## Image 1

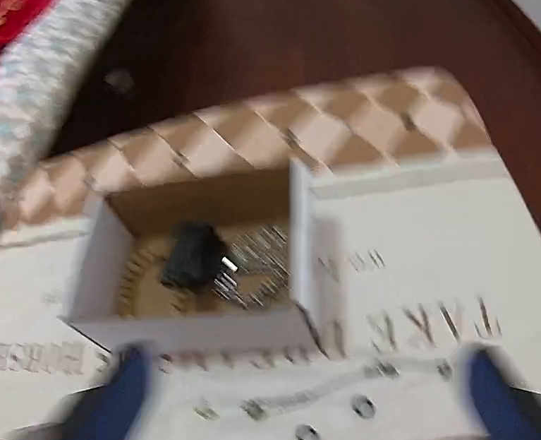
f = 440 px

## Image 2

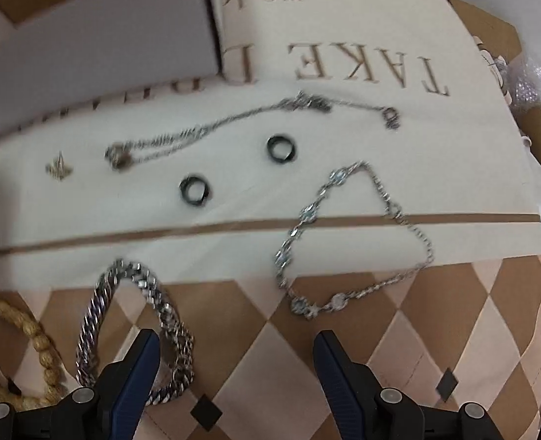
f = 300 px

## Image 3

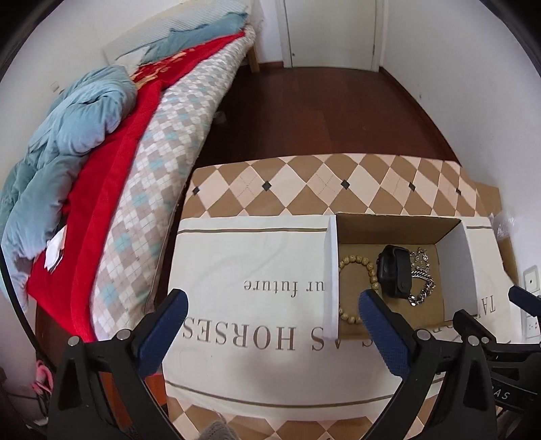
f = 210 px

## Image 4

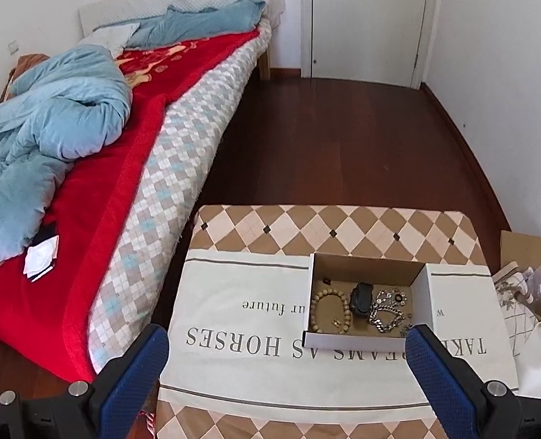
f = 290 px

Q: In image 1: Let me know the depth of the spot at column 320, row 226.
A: 37 cm
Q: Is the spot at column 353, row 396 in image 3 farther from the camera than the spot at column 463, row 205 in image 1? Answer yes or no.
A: No
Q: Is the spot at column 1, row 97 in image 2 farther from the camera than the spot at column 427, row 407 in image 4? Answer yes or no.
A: No
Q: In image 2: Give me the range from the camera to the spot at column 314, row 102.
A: 13 cm
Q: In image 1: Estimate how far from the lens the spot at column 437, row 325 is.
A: 29 cm
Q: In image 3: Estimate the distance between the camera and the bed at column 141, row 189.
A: 34 cm
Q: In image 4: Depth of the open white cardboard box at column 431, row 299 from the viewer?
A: 35 cm
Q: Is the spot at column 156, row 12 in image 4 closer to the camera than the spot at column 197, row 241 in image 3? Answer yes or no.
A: No
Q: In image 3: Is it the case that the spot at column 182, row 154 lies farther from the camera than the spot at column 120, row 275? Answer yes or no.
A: Yes
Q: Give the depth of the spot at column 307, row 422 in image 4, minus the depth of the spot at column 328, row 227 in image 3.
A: 11 cm
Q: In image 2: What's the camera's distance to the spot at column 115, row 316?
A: 11 cm
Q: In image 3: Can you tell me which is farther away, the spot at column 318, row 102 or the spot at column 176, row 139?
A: The spot at column 318, row 102
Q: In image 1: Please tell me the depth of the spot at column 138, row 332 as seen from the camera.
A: 29 cm
